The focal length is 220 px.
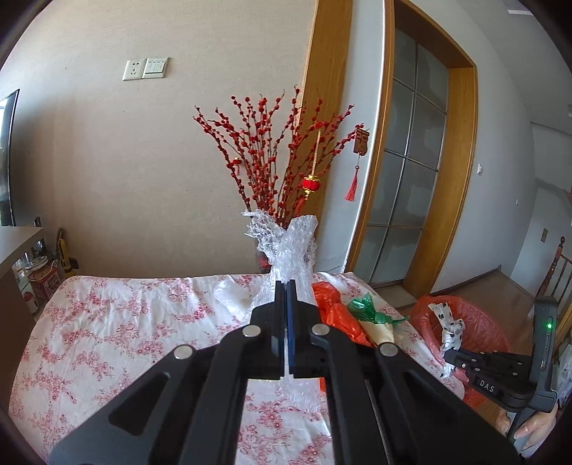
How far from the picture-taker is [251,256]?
0.91 meters

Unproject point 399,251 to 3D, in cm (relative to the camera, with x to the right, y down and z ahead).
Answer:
(93.3, 14.2, 161.1)

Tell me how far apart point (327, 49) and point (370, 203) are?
2.329 ft

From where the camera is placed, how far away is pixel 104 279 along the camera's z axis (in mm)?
315

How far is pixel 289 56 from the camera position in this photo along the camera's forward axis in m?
0.62

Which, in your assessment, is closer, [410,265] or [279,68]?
[279,68]

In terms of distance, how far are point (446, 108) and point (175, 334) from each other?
2099mm

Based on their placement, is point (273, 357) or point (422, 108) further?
point (422, 108)

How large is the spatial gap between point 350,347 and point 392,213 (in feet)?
5.16

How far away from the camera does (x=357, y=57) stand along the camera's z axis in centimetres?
67.2

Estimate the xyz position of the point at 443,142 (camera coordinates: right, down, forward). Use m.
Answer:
(1.281, -0.728, 1.308)

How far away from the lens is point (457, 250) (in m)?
1.47

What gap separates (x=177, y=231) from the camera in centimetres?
77.1

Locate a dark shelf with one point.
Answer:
[14, 250]

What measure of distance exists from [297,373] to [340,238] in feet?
3.18

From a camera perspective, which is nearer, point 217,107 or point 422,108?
point 217,107

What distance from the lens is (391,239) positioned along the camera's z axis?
5.022ft

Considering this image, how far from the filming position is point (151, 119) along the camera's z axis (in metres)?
0.58
